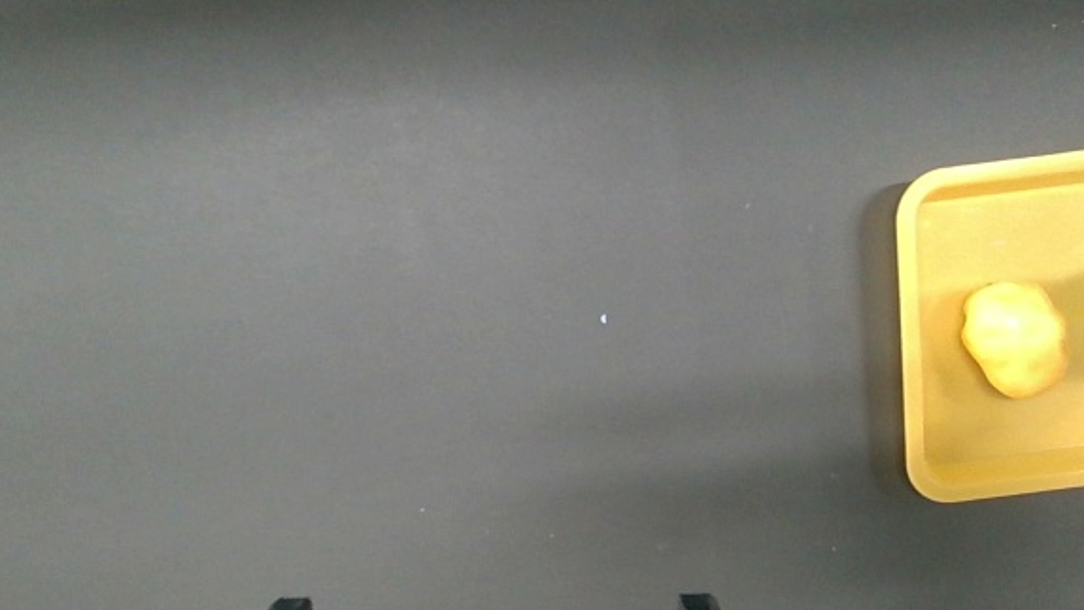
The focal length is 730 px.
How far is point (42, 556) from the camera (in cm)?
61.4
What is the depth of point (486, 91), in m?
0.562
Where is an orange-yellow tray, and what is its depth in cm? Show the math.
Position in the image: (1052, 221)
Edge pixels: (1018, 158), (1032, 489)
Size in pixels = √((1032 - 1018)² + (489 - 158)²) = 331 px
Actual size ≈ 26.3 cm
Depth = focal length · actual size / size in pixels = 730 · 26.3 / 331 = 58.0 cm
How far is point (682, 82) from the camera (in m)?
0.563
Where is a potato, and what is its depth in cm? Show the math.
Position in the image: (1015, 331)
Edge pixels: (983, 288), (1051, 386)
Size in pixels = √((1051 - 983)² + (386 - 288)²) = 119 px
Actual size ≈ 8.9 cm
Depth = focal length · actual size / size in pixels = 730 · 8.9 / 119 = 54.6 cm
